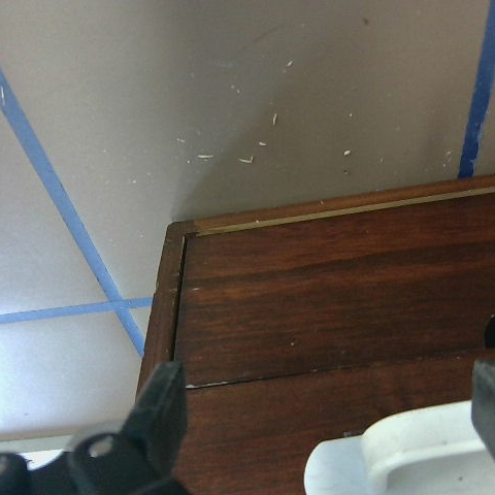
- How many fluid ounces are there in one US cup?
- One US cup contains eight US fluid ounces.
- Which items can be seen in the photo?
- The photo shows a dark brown wooden piece, blue strips on a pale surface, small pale scraps, a white object and parts of a black gripper.
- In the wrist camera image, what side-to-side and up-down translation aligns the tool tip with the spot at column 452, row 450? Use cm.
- 4.4 centimetres to the right; 3.4 centimetres down
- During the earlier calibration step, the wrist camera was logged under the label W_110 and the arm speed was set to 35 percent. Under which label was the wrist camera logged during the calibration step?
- W_110
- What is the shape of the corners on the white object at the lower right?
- The white object has rounded corners.
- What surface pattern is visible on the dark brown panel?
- A streaked wood grain.
